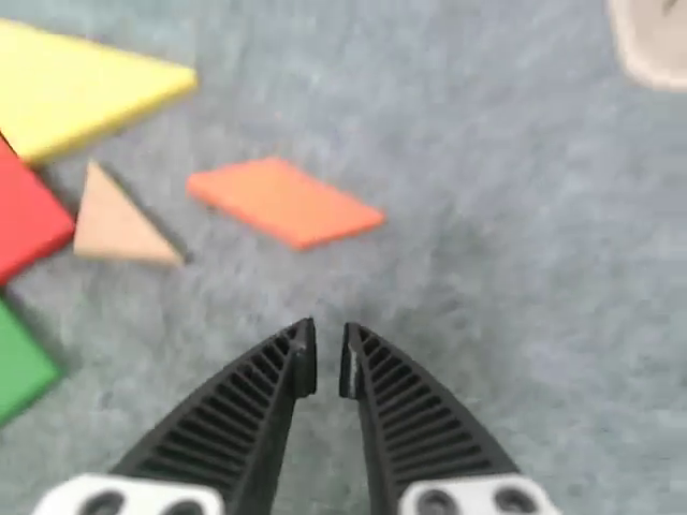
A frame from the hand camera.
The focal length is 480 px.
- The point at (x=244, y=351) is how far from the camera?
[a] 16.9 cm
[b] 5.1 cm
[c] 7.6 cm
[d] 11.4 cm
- a
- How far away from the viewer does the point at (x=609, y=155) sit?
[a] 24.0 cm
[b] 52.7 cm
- a
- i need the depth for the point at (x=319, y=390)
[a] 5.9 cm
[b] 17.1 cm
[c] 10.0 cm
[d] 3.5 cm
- b
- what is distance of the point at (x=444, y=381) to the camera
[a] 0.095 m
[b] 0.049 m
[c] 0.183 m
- c
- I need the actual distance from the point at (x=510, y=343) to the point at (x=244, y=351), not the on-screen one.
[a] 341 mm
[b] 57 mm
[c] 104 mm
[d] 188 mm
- c
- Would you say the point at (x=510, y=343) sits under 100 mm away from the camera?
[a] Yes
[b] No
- b
